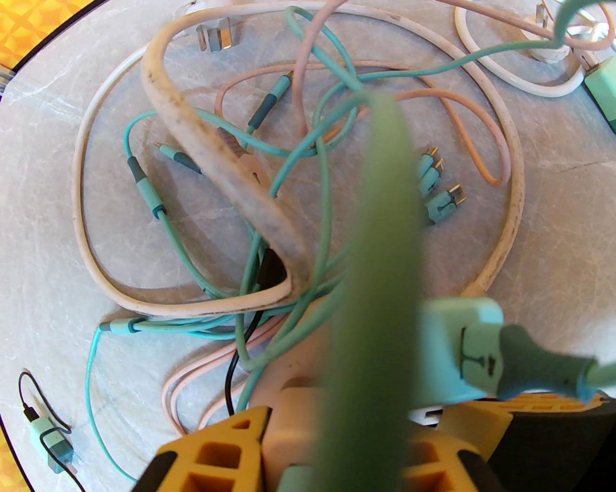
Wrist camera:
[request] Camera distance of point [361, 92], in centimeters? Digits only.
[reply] 14
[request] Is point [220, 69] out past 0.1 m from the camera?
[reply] Yes.
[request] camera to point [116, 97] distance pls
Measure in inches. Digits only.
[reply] 7
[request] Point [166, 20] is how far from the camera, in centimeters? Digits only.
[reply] 17
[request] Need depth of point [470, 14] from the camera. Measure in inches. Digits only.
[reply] 5
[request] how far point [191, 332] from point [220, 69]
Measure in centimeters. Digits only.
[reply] 15
